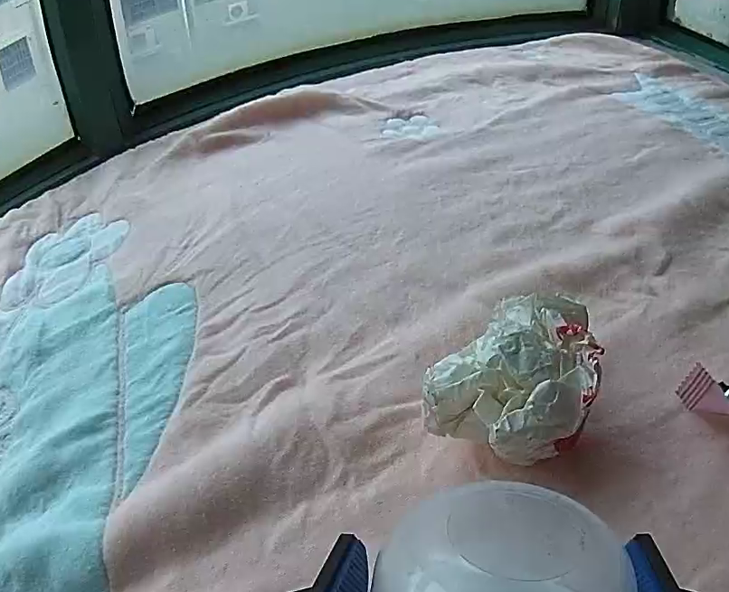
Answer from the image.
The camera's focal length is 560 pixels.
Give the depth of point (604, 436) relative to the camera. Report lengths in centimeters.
18.6 centimeters
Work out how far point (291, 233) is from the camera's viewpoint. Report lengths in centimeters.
30.8 centimeters
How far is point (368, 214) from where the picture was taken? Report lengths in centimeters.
31.2 centimeters
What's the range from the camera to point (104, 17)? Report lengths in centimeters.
40.0 centimeters
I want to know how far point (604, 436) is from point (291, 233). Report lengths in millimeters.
197 millimeters
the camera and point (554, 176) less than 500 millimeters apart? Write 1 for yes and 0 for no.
1
